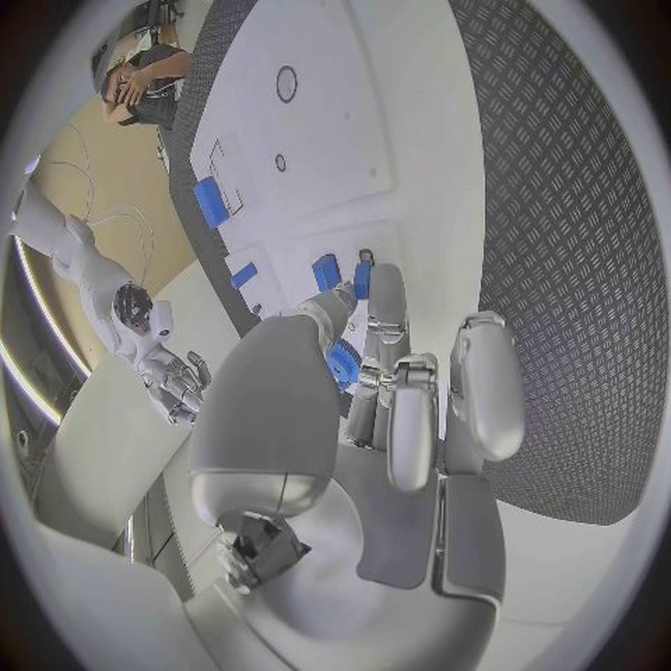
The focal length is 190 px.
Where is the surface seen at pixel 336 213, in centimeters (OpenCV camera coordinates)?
(-0.1, -7.6, 13.1)

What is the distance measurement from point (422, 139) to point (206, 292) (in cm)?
135.7

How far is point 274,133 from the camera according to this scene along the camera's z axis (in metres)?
0.116

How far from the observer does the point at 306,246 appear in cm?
17.2

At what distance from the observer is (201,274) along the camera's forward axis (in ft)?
3.411

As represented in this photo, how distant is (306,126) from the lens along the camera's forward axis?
9.9 cm

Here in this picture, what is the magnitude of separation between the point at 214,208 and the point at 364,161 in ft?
0.772

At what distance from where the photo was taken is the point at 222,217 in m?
0.227

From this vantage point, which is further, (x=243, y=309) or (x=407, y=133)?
(x=243, y=309)

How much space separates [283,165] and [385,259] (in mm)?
107

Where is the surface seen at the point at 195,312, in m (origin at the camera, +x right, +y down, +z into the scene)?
(-0.917, -0.131, 1.010)

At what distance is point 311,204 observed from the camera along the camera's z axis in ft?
0.458

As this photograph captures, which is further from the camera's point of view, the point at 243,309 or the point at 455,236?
the point at 243,309

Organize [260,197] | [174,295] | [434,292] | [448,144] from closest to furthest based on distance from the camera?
[448,144] < [434,292] < [260,197] < [174,295]

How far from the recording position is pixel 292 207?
0.154 m

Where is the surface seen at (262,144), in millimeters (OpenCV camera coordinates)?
(-69, -141, 130)

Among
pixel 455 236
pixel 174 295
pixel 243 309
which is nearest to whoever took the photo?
pixel 455 236

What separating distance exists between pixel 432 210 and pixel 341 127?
6.8 cm

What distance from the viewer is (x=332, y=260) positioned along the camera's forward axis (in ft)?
0.492

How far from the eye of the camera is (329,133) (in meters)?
0.095

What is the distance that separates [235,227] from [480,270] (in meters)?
0.300

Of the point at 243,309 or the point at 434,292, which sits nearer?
the point at 434,292

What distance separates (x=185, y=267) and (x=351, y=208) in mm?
1369
